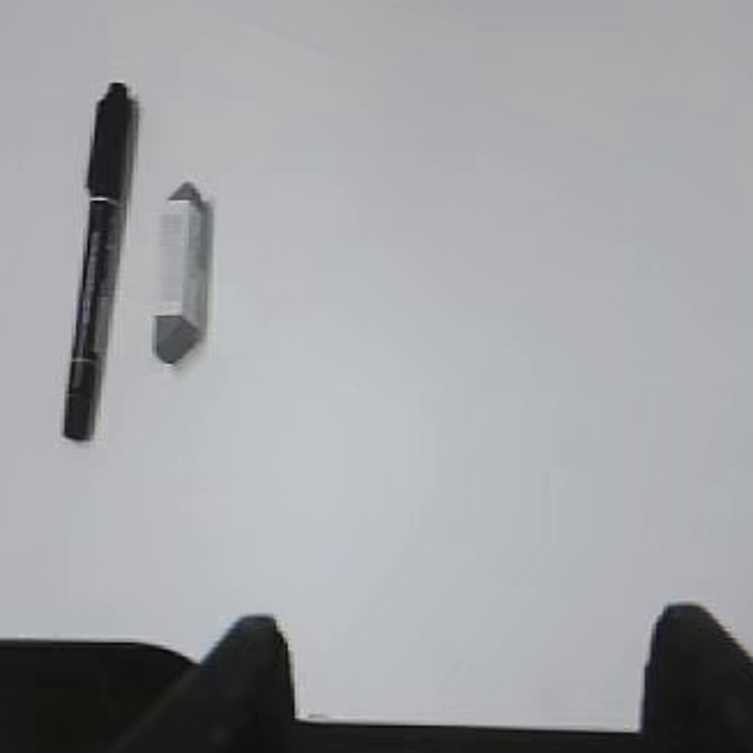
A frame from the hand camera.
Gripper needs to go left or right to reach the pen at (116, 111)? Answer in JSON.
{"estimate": "left"}
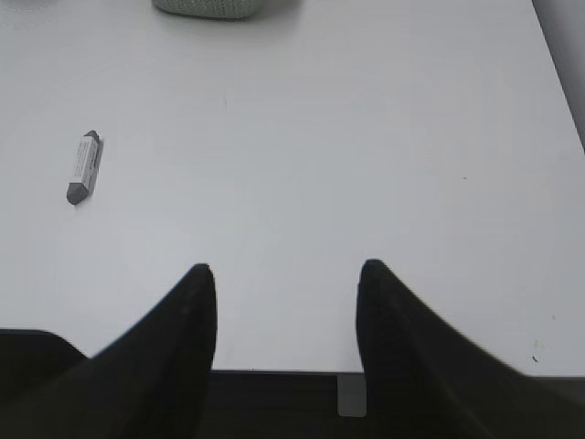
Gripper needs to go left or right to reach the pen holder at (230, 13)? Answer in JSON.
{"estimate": "left"}
